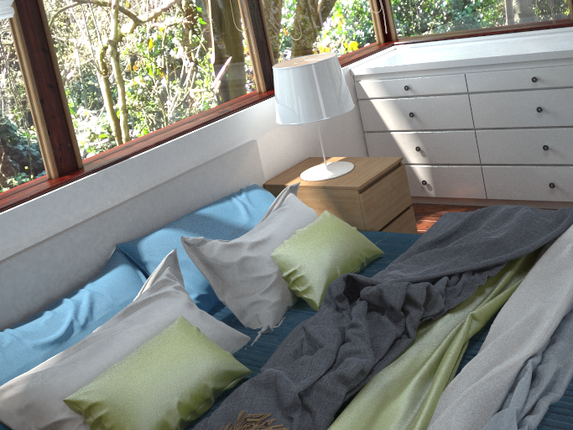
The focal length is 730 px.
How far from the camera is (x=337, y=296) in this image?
255 centimetres

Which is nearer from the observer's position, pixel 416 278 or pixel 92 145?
pixel 416 278

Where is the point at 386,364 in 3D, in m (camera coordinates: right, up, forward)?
(0.30, -0.43, 2.29)

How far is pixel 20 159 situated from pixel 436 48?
2678 mm

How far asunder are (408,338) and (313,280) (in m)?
0.61

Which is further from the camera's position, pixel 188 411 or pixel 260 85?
pixel 260 85

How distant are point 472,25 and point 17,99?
2926 millimetres

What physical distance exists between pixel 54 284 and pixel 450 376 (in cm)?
153

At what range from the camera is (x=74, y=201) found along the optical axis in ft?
9.87

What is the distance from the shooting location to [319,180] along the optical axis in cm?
366

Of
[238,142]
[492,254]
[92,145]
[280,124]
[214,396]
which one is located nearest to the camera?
[214,396]

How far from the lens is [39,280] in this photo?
2885 mm

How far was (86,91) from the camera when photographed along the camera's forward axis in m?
3.17

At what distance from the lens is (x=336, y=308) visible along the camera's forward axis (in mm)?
2561

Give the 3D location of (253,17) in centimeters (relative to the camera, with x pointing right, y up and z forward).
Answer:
(-19, 108, 394)

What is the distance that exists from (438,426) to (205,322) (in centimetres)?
99

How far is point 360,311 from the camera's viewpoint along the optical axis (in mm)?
2432

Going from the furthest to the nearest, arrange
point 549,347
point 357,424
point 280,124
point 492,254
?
point 280,124 > point 492,254 > point 549,347 > point 357,424

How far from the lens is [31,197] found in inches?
114

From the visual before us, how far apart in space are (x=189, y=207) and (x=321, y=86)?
2.73ft

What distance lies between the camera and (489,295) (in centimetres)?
256

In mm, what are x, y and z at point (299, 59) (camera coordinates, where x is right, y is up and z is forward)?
(67, 800, 3755)

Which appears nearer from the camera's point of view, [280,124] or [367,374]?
[367,374]
